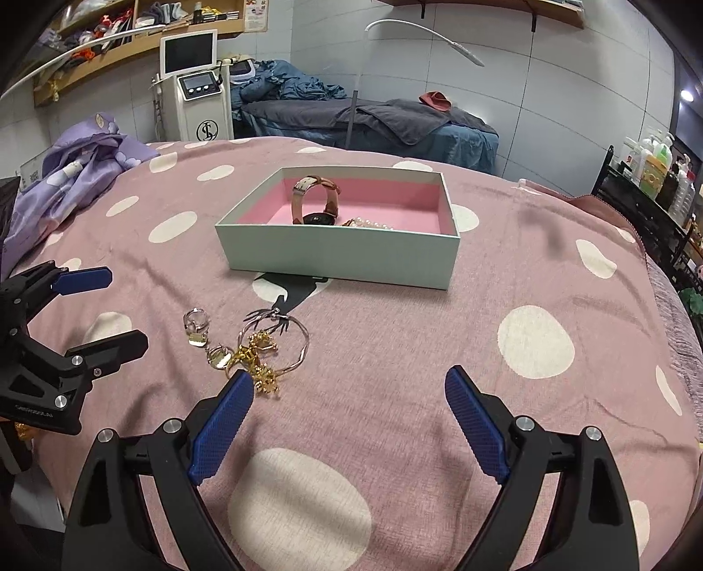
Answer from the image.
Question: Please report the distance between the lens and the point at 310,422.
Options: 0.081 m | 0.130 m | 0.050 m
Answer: 0.130 m

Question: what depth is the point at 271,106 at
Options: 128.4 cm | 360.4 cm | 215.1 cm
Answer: 128.4 cm

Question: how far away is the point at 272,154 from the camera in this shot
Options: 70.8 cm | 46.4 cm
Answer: 46.4 cm

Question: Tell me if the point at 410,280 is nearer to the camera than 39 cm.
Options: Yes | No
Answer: Yes

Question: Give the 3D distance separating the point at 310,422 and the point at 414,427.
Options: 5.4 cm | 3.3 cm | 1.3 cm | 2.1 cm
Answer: 5.4 cm

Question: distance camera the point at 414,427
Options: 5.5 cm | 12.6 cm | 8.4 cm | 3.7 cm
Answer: 12.6 cm

